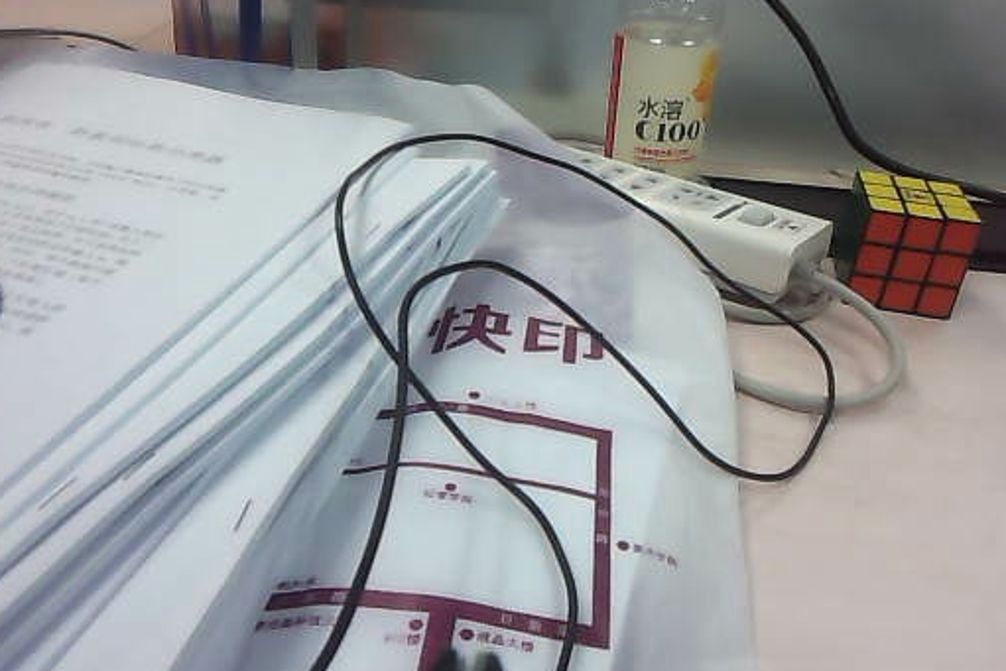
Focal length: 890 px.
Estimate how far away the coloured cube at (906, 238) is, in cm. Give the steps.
True size: about 7.7 cm
Edges: (896, 309), (916, 177)
Apparent size = sqrt((916 - 896)^2 + (309 - 177)^2) = 134 px
Distance from the camera = focal length * true size / apparent size = 890 * 7.7 / 134 = 51.1 cm
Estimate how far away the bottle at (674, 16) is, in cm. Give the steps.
True size: about 5.8 cm
Edges: (624, 12), (720, 21)
Apparent size = sqrt((720 - 624)^2 + (21 - 12)^2) = 96 px
Distance from the camera = focal length * true size / apparent size = 890 * 5.8 / 96 = 53.8 cm
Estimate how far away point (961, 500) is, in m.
0.364
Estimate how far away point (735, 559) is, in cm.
31.5
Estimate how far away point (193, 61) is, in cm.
49.3
